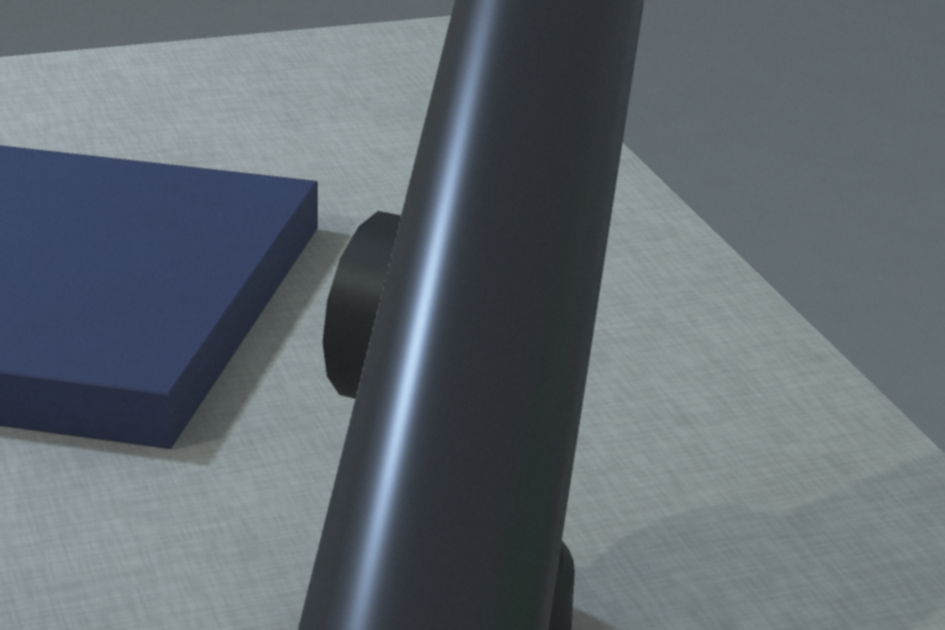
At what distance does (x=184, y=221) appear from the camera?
3.443 ft

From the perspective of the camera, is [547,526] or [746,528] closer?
[547,526]

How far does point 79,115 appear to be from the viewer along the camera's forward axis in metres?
1.23

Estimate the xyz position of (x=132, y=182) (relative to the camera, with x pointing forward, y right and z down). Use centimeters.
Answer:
(108.8, -16.3, -6.3)

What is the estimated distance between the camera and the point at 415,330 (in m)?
0.48

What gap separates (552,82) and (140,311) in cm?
46.1

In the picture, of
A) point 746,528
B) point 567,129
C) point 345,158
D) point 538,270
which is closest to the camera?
point 538,270

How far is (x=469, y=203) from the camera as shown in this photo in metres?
0.51

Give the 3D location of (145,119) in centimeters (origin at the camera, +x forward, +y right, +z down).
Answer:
(122.7, -17.7, -10.6)

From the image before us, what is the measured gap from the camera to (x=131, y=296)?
3.213ft

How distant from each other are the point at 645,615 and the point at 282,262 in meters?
0.30

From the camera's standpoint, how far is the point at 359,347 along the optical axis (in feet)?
2.39

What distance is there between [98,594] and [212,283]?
206 mm

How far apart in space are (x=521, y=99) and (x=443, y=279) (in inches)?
2.44

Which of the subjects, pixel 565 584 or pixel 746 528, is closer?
pixel 565 584

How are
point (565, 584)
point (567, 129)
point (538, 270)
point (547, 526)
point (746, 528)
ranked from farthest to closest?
point (746, 528), point (565, 584), point (567, 129), point (538, 270), point (547, 526)

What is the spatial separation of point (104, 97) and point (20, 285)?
0.29 metres

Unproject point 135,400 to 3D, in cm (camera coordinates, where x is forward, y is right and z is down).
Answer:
(90.9, -13.5, 3.4)

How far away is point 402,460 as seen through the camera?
454 millimetres

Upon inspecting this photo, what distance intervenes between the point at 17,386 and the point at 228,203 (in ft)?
0.61

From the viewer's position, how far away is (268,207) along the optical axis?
106.7 cm

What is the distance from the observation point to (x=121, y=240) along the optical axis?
102.9 cm

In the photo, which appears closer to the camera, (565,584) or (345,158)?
(565,584)
